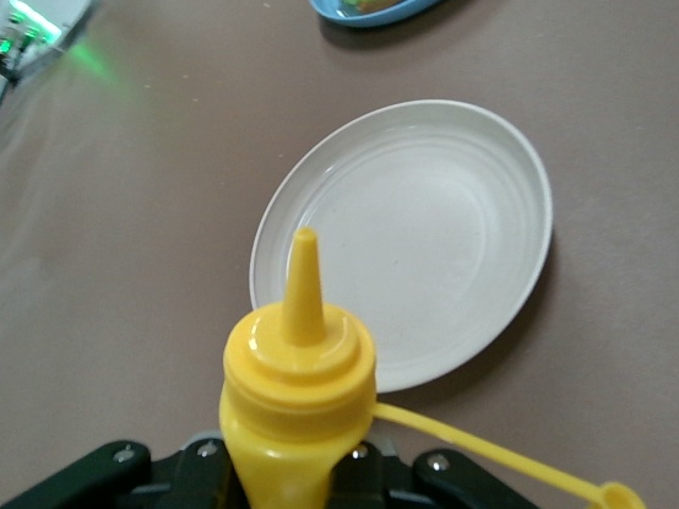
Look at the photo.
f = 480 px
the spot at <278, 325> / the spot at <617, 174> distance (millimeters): 231
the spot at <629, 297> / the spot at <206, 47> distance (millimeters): 537
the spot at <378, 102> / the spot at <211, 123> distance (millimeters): 199
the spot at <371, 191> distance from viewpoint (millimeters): 335
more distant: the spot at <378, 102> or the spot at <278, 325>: spot at <378, 102>
